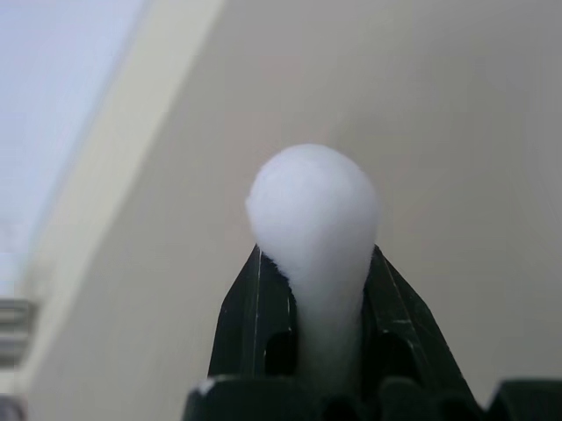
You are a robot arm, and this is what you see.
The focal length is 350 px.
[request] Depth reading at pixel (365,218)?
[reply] 6.8 centimetres or so.
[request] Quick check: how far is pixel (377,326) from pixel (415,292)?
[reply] Roughly 1.3 centimetres.
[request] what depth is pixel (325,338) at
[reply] 6.4 centimetres from the camera.
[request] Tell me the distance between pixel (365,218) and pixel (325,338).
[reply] The distance is about 2.4 centimetres.
